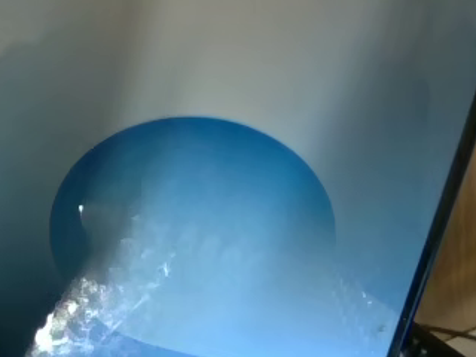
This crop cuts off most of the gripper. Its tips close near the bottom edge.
* **the phone at pixel (200, 75) in-plane TCP correction (millimeters):** right 2 and up 56
